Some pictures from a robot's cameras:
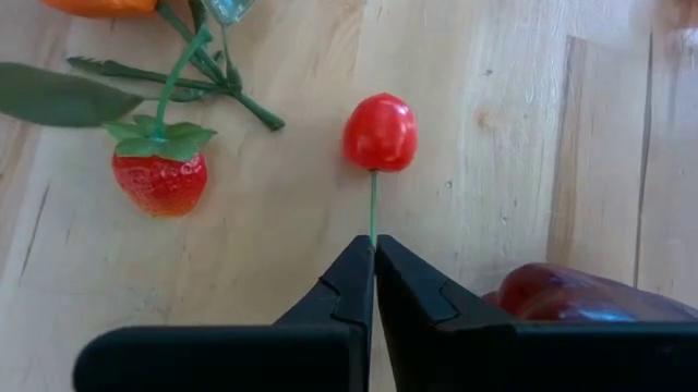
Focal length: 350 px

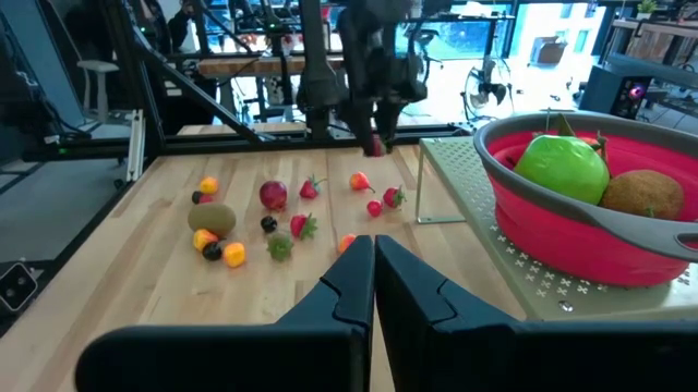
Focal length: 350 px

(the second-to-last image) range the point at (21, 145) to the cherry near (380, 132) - 0.106 m
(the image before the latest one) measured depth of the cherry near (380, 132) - 0.109 m
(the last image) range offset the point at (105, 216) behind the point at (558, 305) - 0.337 m
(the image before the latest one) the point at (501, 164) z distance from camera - 0.137 m
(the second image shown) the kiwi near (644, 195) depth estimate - 0.267 m
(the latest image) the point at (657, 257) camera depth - 0.219 m
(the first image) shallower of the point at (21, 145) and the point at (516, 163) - the point at (21, 145)
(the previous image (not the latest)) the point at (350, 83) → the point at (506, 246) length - 0.084 m
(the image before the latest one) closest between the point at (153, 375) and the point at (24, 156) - the point at (153, 375)
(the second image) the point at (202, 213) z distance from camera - 0.517 m
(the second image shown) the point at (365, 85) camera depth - 0.478 m
